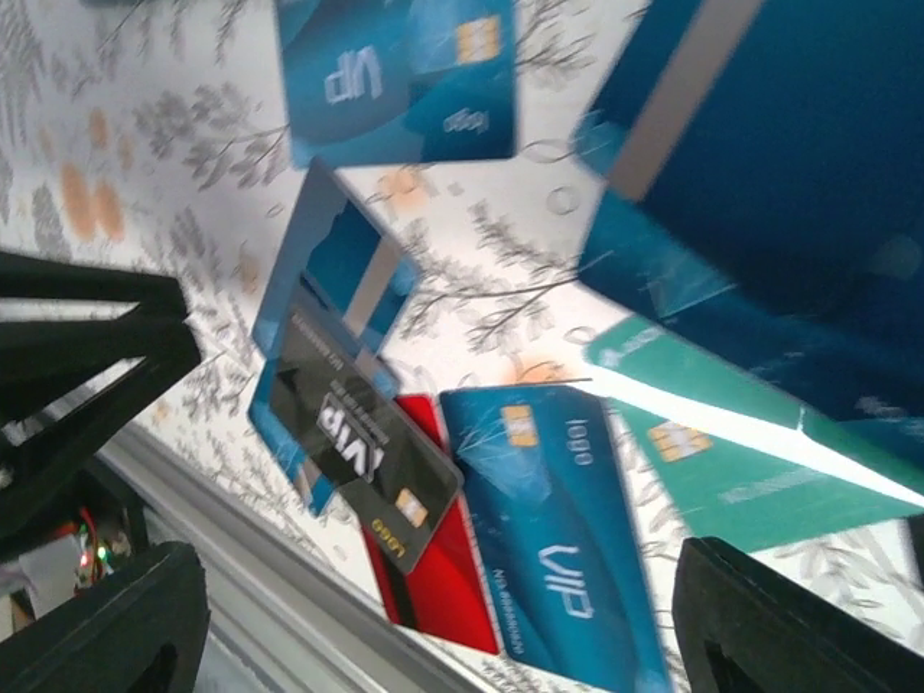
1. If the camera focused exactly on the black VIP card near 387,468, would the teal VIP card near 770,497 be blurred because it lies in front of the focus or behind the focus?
in front of the focus
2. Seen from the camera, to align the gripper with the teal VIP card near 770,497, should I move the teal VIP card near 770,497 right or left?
left
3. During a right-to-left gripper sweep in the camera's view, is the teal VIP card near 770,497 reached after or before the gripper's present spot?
before
